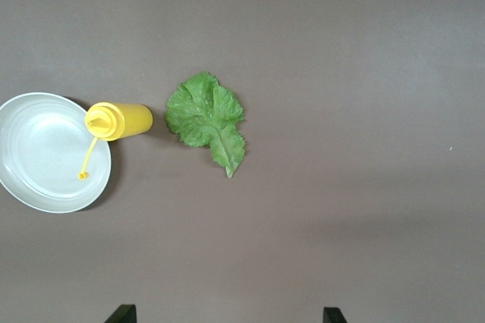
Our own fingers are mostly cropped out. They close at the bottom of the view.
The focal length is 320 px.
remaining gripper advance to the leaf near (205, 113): 14.6 in
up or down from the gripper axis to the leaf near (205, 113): up
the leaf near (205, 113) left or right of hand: left
